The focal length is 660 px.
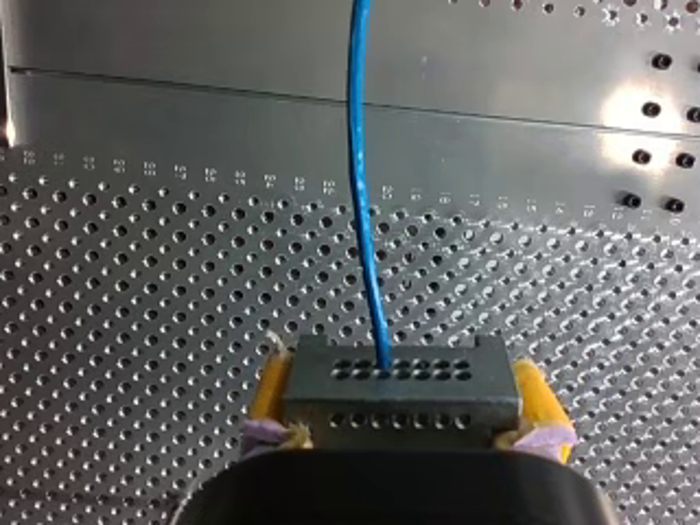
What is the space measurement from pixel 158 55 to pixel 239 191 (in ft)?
0.319

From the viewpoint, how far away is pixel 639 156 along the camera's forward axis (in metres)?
0.429

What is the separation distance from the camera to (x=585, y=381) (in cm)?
48.2

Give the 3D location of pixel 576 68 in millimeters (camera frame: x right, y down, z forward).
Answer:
(145, -124, 419)

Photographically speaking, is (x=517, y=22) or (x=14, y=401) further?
(x=14, y=401)

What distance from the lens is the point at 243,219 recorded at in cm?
46.0

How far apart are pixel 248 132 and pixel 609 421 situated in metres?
0.339

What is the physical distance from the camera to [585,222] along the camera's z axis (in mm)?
447

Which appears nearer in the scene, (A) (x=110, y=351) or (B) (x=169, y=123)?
(B) (x=169, y=123)

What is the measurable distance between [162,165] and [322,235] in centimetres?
11.5

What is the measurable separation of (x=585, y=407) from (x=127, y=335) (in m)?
0.343

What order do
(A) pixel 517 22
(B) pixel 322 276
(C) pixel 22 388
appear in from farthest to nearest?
(C) pixel 22 388
(B) pixel 322 276
(A) pixel 517 22

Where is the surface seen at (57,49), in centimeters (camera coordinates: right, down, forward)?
(-18.4, -13.5, 43.6)

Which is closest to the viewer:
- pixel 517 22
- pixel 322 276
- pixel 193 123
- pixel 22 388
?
pixel 517 22

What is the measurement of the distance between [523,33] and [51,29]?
11.69 inches

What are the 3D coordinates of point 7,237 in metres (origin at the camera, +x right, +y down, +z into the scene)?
(-0.234, -0.017, 0.473)

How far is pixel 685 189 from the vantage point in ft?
1.434

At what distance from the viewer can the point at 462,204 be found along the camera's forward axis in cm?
44.9

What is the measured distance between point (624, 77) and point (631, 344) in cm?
19.0

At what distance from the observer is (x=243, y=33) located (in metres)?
0.426

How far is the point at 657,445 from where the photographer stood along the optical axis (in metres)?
0.493

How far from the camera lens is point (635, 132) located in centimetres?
42.9

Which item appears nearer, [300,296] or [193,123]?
[193,123]
